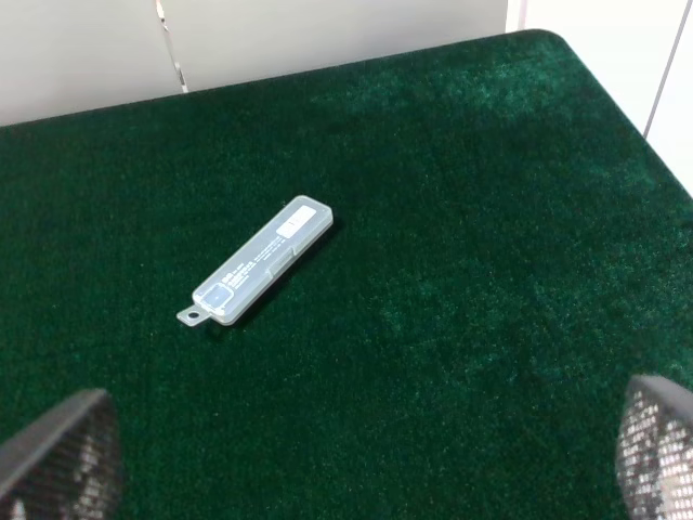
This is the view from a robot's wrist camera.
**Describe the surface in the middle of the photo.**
Dark green, carpet-like fabric

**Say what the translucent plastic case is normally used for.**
Holding small items

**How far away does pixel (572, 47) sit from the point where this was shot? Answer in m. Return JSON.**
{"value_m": 0.73}

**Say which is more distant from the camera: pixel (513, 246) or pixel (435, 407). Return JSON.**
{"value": "pixel (513, 246)"}

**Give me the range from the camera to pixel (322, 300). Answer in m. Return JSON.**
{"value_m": 0.49}

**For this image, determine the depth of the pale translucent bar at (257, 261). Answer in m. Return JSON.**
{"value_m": 0.49}

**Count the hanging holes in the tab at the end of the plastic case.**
There is one hole in the tab.

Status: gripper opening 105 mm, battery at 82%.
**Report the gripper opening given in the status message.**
The gripper opening is 105 mm.

